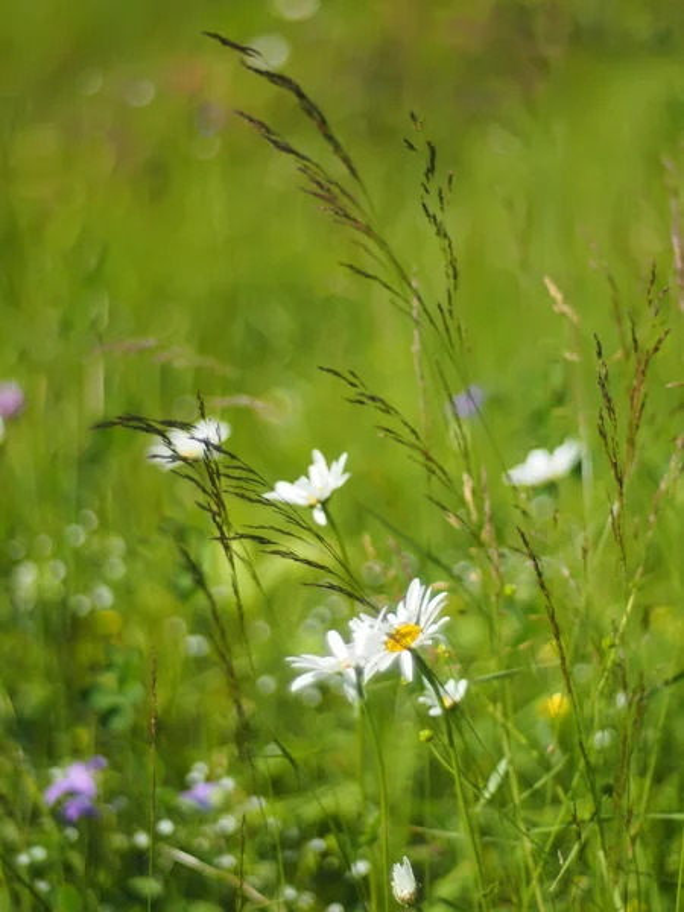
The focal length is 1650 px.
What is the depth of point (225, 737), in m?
0.818
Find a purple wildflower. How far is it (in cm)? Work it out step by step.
Position in the image: (76, 789)
Edges: (63, 815), (98, 756)
Apparent size = √((98 - 63)² + (815 - 756)²) = 69 px
Actual size ≈ 3.0 cm
Depth = focal length · actual size / apparent size = 1650 · 3.0 / 69 = 71.7 cm
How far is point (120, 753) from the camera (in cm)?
79.6
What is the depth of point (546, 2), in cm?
87.3
